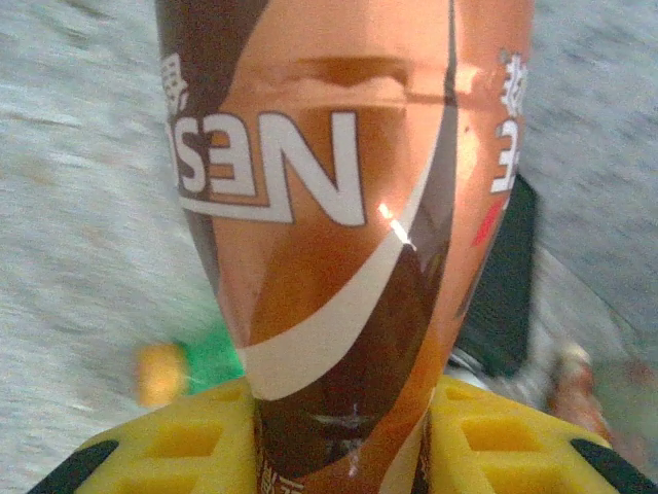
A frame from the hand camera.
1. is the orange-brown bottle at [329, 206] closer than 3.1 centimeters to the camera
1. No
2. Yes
1. No
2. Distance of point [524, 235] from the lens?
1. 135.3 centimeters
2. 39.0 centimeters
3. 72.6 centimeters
2. 39.0 centimeters
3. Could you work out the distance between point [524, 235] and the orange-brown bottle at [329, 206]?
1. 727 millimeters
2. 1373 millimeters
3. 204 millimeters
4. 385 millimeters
4. 385 millimeters
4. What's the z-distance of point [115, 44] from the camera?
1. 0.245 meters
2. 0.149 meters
1. 0.245 meters
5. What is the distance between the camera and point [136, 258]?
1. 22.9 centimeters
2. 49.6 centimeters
1. 22.9 centimeters
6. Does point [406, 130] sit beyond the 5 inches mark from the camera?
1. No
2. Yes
1. No
